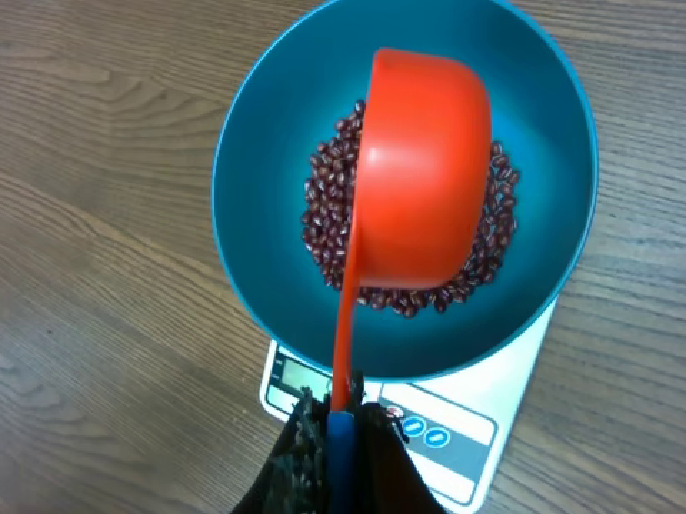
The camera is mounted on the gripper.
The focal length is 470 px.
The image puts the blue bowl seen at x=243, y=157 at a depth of 23.3 cm.
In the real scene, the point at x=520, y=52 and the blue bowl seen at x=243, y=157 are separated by 13.5 cm, point to point.
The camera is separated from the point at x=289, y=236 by 25.8 cm.
